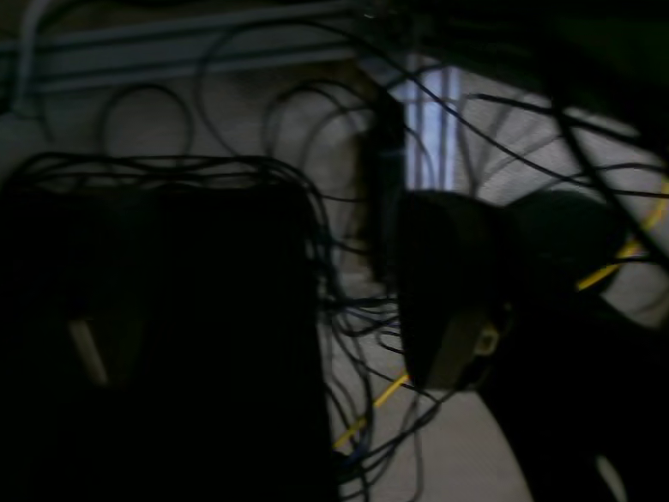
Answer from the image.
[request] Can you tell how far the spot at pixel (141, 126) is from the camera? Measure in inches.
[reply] Roughly 24.9 in from the viewpoint.
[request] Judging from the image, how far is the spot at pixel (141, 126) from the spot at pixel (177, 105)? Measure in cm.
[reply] The distance is about 5.9 cm.
